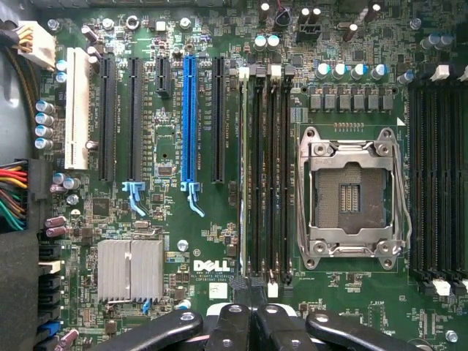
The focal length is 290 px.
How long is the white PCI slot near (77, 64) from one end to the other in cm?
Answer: 8.6
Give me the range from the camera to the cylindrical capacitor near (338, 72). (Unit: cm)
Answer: 20.6
